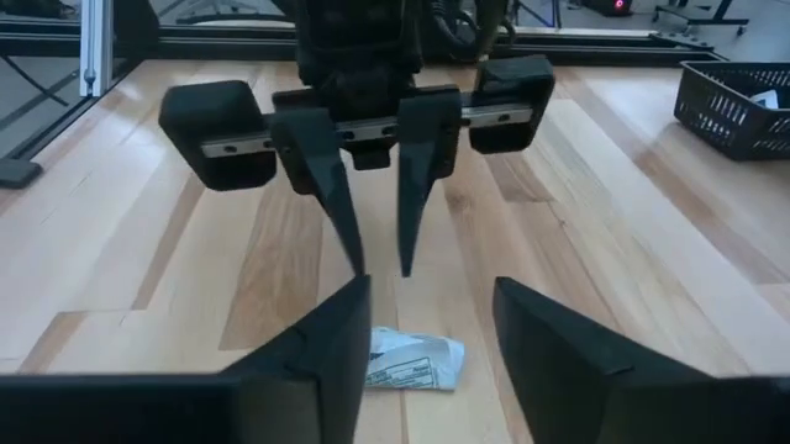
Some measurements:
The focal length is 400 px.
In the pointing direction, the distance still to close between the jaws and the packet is 6.0 cm.
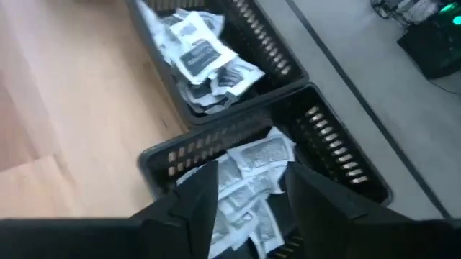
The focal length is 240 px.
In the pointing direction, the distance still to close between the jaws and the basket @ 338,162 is 8.3 cm.
